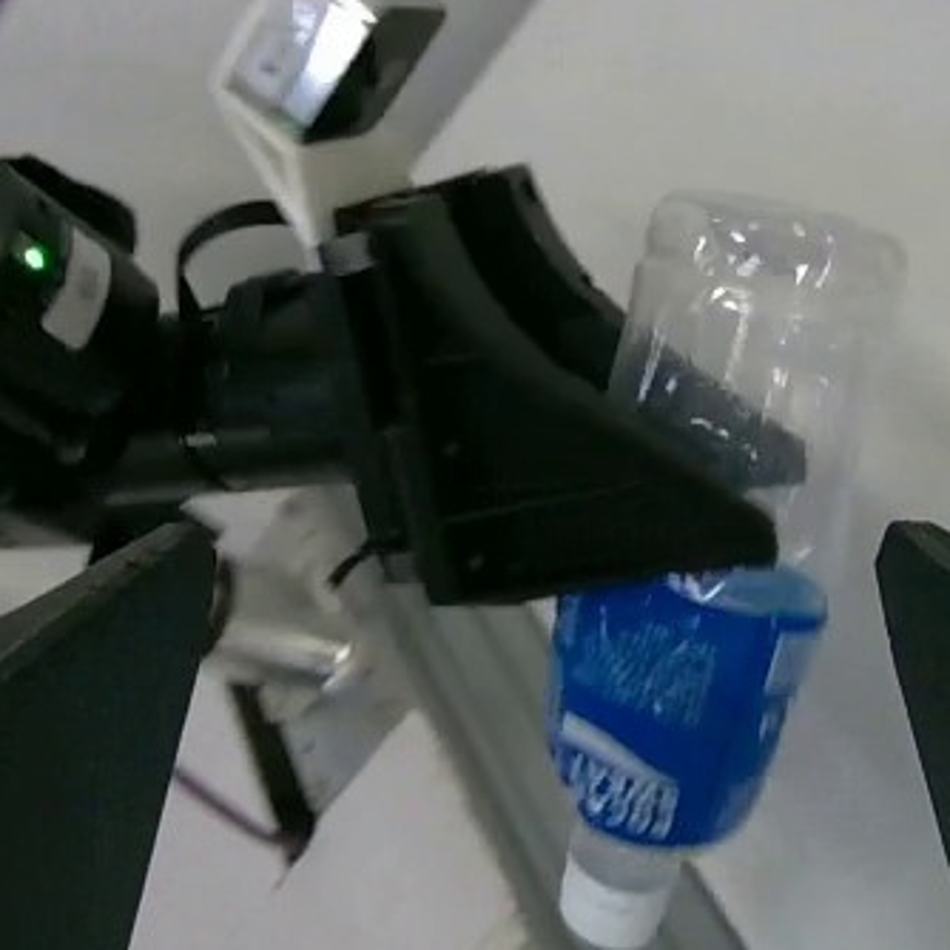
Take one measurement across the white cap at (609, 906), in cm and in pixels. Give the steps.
Real size ≈ 2.9 cm
Endpoints: (563, 903), (665, 911)
Apparent size = sqrt((665 - 563)^2 + (911 - 903)^2) = 102 px
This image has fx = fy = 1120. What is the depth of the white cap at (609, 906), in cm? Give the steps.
Distance = focal length * real size / apparent size = 1120 * 2.9 / 102 = 31.8 cm
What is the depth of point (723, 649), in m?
0.273
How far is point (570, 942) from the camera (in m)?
0.474
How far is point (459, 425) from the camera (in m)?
0.268
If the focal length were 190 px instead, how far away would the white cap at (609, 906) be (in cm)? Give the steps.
Distance = focal length * real size / apparent size = 190 * 2.9 / 102 = 5.4 cm
